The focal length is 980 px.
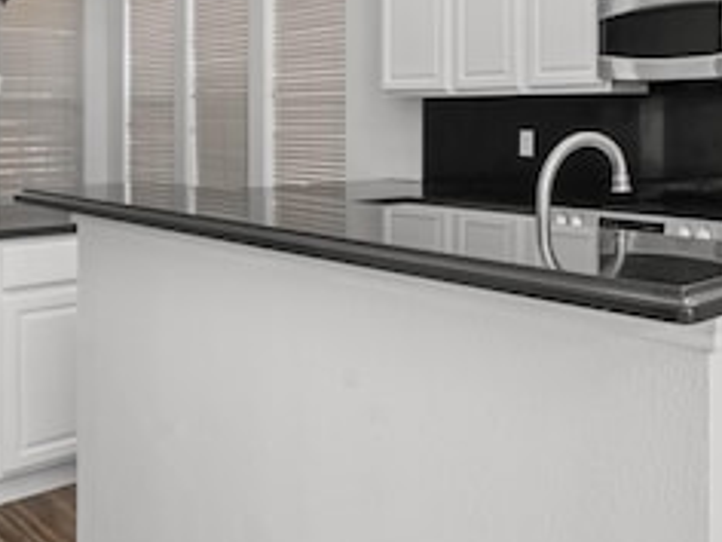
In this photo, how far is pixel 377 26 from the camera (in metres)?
5.11

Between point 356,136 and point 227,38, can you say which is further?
point 227,38

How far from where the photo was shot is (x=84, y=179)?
7970 millimetres

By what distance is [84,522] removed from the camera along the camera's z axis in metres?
2.15

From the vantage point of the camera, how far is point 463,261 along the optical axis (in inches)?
41.5

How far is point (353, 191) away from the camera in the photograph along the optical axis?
4329mm

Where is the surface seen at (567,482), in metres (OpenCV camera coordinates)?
(0.23, 0.23, 1.07)

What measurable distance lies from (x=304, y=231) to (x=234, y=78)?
5.32 metres

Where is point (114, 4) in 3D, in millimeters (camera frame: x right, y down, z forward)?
(-1915, -2108, 7739)

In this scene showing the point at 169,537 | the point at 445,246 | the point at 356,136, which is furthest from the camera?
the point at 356,136

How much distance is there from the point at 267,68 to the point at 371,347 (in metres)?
4.98

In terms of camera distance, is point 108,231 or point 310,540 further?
point 108,231

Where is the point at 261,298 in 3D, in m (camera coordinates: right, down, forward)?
(-0.15, 0.04, 1.53)

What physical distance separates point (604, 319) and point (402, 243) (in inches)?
11.0

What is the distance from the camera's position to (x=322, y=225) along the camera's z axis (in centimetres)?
136

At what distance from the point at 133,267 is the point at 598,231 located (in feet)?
3.22

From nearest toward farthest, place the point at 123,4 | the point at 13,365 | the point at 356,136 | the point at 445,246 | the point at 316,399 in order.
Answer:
1. the point at 445,246
2. the point at 316,399
3. the point at 13,365
4. the point at 356,136
5. the point at 123,4

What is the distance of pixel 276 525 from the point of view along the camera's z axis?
5.07 ft

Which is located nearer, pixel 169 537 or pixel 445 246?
pixel 445 246

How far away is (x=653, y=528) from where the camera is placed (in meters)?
0.98

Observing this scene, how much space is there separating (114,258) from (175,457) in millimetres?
406

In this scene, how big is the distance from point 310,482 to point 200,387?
0.33 meters

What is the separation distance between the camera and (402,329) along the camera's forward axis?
4.15ft
